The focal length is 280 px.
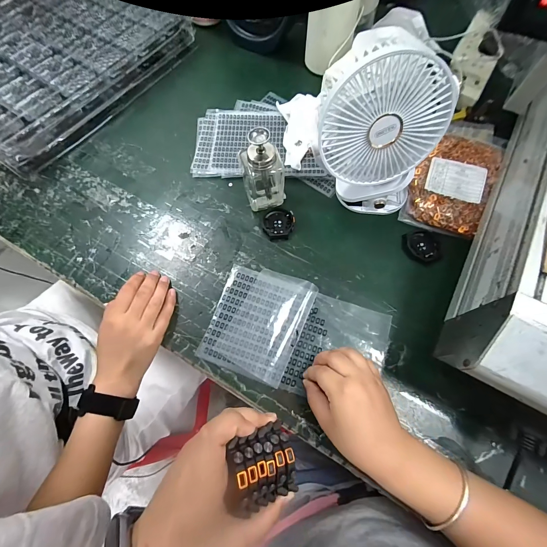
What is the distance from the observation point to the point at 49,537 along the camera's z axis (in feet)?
0.741

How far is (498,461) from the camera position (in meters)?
0.321

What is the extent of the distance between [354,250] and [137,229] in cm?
33.3

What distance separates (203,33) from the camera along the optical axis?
0.584 m

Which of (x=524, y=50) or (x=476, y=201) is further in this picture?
(x=524, y=50)

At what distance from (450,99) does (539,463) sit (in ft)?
1.366

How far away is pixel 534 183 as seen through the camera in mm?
310

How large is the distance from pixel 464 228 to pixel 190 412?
0.588m

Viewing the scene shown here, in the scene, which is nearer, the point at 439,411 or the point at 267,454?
the point at 267,454

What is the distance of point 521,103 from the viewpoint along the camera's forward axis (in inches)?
18.09

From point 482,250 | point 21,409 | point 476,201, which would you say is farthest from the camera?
point 476,201

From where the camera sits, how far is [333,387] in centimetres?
28.6

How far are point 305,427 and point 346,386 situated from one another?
0.301 ft

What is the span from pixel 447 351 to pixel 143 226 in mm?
438

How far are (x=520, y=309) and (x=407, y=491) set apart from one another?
0.186 m

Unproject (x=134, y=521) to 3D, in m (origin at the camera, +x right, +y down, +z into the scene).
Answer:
(-0.115, 0.207, 0.235)

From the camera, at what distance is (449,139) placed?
448 millimetres

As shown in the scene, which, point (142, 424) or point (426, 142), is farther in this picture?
point (142, 424)

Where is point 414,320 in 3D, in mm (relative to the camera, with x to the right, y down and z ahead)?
(187, 62, 374)

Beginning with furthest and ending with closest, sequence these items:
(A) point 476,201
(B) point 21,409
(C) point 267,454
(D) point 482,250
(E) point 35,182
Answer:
(E) point 35,182, (A) point 476,201, (D) point 482,250, (B) point 21,409, (C) point 267,454

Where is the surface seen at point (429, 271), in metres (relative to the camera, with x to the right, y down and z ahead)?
(0.222, -0.003, 0.404)

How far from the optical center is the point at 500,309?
0.815 ft

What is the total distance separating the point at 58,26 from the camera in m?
0.534
